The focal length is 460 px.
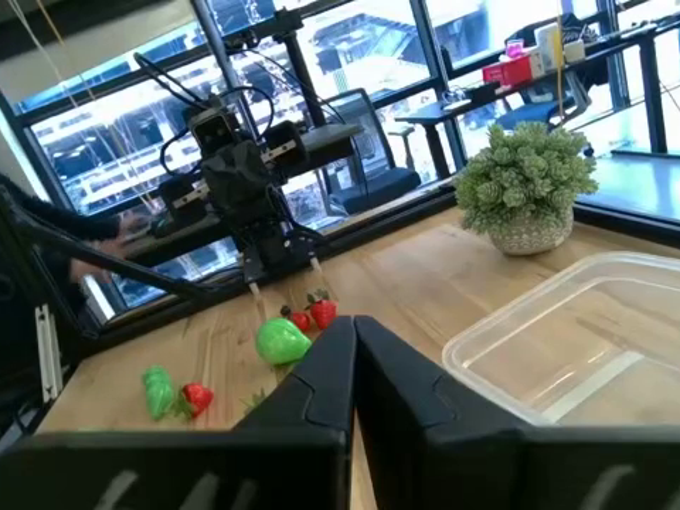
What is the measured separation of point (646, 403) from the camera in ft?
1.001

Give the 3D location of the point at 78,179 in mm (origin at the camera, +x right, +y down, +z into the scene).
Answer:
(-1678, -486, 2852)

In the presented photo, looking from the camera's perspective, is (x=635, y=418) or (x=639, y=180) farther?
(x=639, y=180)

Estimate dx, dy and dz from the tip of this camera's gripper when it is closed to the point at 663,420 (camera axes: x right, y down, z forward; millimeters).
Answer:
(193, 81, 181)

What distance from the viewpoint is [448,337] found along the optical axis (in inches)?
17.53

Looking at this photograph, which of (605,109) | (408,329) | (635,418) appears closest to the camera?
(635,418)

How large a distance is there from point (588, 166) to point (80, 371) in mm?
725

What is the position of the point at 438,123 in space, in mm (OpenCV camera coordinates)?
(503, -674, 2414)

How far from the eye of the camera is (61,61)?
2659 mm

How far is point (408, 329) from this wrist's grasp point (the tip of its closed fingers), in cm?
38.1

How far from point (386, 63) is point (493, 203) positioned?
2.969m

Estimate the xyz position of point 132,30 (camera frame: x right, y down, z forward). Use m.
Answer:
(-1.251, -1.353, 2.697)

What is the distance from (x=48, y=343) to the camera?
66.7cm

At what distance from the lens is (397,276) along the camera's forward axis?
0.608m

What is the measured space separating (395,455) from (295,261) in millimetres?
672

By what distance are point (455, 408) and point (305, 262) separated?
685 millimetres

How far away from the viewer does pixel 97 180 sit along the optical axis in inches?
113.26

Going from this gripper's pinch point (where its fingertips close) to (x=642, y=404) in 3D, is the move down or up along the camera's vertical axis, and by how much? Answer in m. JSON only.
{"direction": "down", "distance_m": 0.077}

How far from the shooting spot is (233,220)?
707 mm

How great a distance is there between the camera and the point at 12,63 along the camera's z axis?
260.9 centimetres

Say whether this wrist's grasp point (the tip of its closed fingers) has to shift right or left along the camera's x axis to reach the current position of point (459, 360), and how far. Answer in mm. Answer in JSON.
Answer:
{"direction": "right", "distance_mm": 99}

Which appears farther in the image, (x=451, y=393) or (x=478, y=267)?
(x=478, y=267)

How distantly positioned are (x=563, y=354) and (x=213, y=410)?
0.326 meters

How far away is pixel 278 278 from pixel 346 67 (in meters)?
2.736

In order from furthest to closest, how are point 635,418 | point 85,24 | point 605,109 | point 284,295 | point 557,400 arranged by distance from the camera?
point 605,109 → point 85,24 → point 284,295 → point 557,400 → point 635,418

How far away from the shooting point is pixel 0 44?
2575 millimetres

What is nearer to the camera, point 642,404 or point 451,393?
point 451,393
